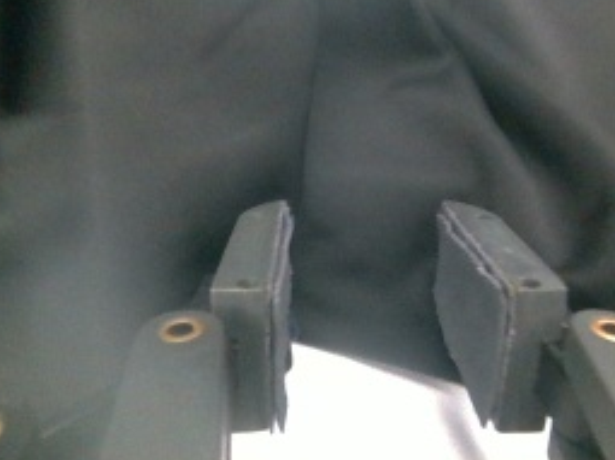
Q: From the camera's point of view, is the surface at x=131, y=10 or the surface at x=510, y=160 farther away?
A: The surface at x=131, y=10.
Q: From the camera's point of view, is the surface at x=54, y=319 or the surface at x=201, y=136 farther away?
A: The surface at x=201, y=136.
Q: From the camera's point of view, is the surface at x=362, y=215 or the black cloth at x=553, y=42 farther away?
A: The black cloth at x=553, y=42.
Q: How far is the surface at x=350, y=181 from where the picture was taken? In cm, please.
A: 12.0 cm.
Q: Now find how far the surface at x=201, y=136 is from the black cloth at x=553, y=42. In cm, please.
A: 9.6 cm.
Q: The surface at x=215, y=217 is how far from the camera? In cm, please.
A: 13.0 cm.
